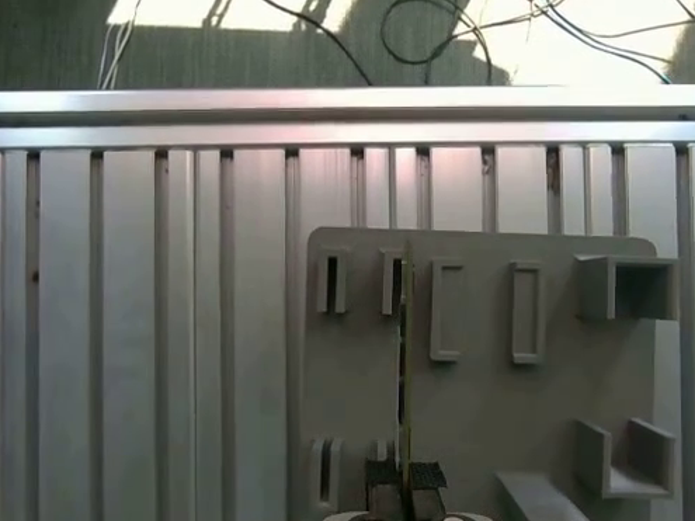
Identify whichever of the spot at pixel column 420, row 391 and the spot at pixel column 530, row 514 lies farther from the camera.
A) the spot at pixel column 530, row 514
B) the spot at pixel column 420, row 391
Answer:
B
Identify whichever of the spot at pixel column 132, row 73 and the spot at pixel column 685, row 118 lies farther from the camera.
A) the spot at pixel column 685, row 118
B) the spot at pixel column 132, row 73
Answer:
B
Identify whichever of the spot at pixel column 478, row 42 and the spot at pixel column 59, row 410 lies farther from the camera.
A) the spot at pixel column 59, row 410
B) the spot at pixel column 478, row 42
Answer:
B
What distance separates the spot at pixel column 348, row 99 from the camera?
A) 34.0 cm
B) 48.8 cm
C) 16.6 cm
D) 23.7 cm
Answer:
A
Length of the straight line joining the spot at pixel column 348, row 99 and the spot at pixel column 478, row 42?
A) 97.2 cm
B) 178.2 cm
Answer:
A
